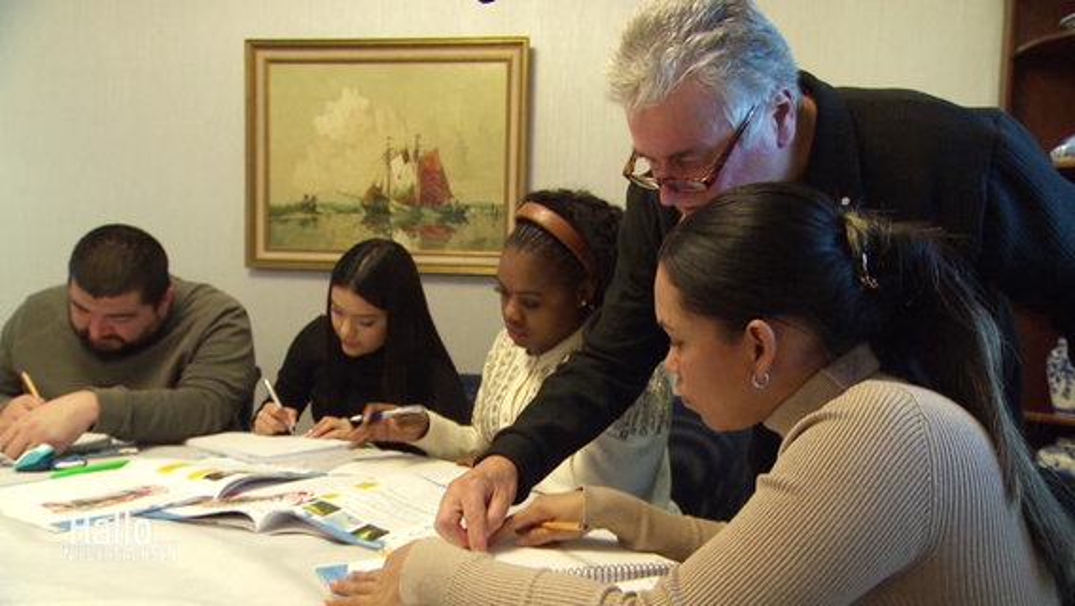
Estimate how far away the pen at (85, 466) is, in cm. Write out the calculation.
Edge pixels: (51, 473), (129, 461)
Real size across the line of sight: about 13.2 cm
Apparent size = sqrt((129 - 51)^2 + (473 - 461)^2) = 79 px
Focal length: about 830 px
Distance = focal length * real size / apparent size = 830 * 13.2 / 79 = 138.7 cm
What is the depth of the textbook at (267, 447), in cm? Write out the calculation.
Edge pixels: (187, 440), (347, 450)
Real size across the line of sight: about 30.7 cm
Apparent size = sqrt((347 - 187)^2 + (450 - 440)^2) = 160 px
Distance = focal length * real size / apparent size = 830 * 30.7 / 160 = 159.3 cm
